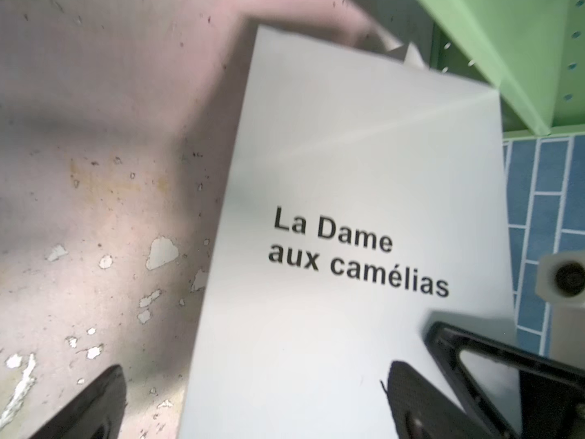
TCP to the white book @ (362, 242) along tool axis: 7.5 cm.
the white book @ (362, 242) left or right of hand: Right.
